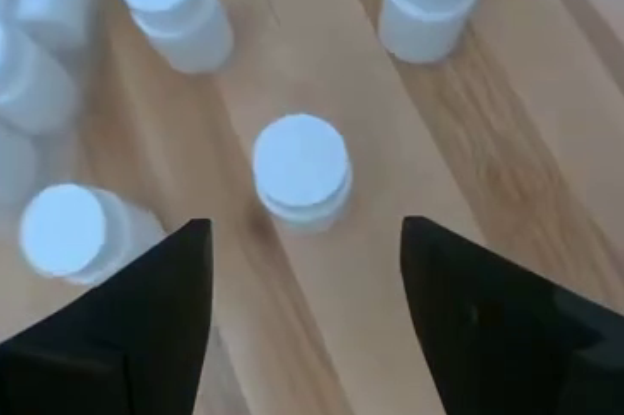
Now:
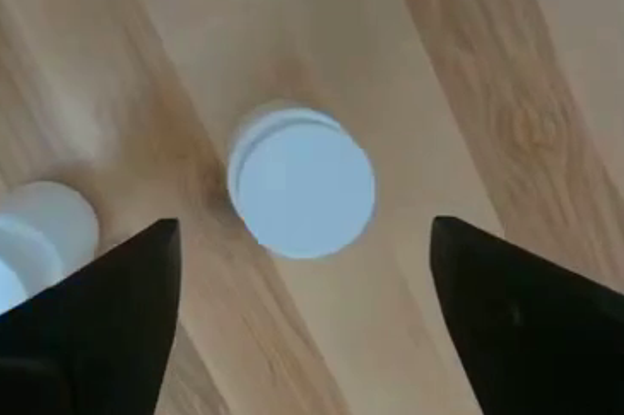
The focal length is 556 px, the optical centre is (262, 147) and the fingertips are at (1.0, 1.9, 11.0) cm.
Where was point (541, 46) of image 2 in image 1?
[518, 119]
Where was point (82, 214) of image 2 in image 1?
[154, 223]
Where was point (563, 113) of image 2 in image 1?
[547, 172]
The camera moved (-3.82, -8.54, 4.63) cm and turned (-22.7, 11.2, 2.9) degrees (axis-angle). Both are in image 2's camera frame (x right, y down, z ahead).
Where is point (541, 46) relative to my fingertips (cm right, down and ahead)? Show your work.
Match in image 1: (518, 119)
Lens distortion: small
With the camera's turn undone = (518, 119) rotated by (22.7, -11.2, -2.9) degrees = (407, -120)
Shift in y = -120 − 46 = -166 px
Pixels from centre = -120 − 147 = -267 px
Depth = (focal length × move down − pixels from centre × move ahead) / shift = (556 × (-8.54) − (-267) × 4.63) / (-166) = (-4748.24 − (-1236.21)) / (-166) = -3512.03 / (-166) = 21.2 cm
Right of the camera = (x − centre x) × depth / focal length = (541 − 262) × 21.2 / 556 = 10.6 cm
Down from the camera = (y − centre y) × depth / focal length = (46 − 147) × 21.2 / 556 = -3.9 cm
Offset = (right, down, depth) − fingertips = (10.6, -3.9, 21.2) − (1.0, 1.9, 11.0) = (9.6, -5.8, 10.2) cm
Would the fingertips close on that exact spot? no
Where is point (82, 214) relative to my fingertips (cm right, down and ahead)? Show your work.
Match in image 1: (154, 223)
Lens distortion: small
With the camera's turn undone = (154, 223) rotated by (22.7, -11.2, -2.9) degrees = (28, 5)
Shift in y = 5 − 214 = -209 px
Pixels from centre = 5 − 147 = -142 px
Depth = (focal length × move down − pixels from centre × move ahead) / shift = (556 × (-8.54) − (-142) × 4.63) / (-209) = (-4748.24 − (-657.46)) / (-209) = -4090.78 / (-209) = 19.6 cm
Right of the camera = (x − centre x) × depth / focal length = (82 − 262) × 19.6 / 556 = -6.3 cm
Down from the camera = (y − centre y) × depth / focal length = (214 − 147) × 19.6 / 556 = 2.4 cm
Offset = (right, down, depth) − fingertips = (-6.3, 2.4, 19.6) − (1.0, 1.9, 11.0) = (-7.3, 0.5, 8.6) cm
Would the fingertips close on that exact spot? no
